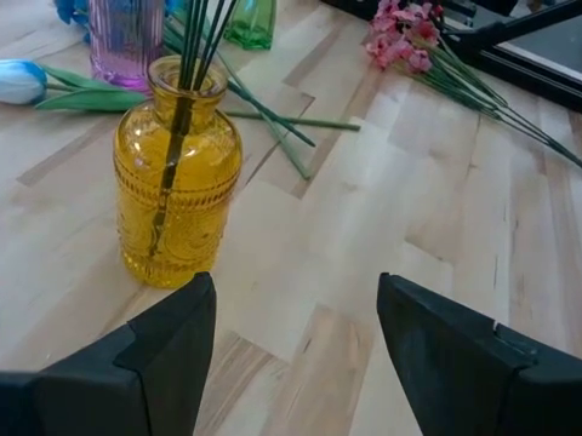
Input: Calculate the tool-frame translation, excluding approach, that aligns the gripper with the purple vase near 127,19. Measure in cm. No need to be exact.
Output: 12 centimeters to the left, 10 centimeters up
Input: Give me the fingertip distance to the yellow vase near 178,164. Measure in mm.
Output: About 100 millimeters
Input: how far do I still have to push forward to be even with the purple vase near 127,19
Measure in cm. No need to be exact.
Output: About 25 centimeters
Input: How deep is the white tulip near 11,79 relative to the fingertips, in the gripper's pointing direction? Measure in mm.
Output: About 215 millimeters
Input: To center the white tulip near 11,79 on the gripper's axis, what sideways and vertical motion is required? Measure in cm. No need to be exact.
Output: 20 centimeters to the left, 6 centimeters up
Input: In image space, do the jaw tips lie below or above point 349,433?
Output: Above
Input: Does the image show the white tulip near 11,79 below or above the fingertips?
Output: Above
